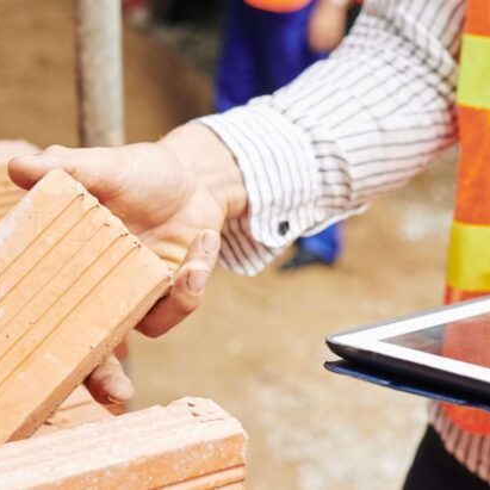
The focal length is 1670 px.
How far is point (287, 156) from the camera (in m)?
1.173
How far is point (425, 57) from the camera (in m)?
1.232
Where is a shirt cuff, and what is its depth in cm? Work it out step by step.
Location: (268, 184)
Opposite edges: (265, 98), (267, 264)
Size in the image = √((267 − 265)² + (264 − 98)²) = 166 px
Real size ≈ 11.7 cm
Distance from the camera = focal length × real size ÷ size in the image = 1670 × 11.7 ÷ 166 = 117.7 cm
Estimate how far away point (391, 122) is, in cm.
121.4
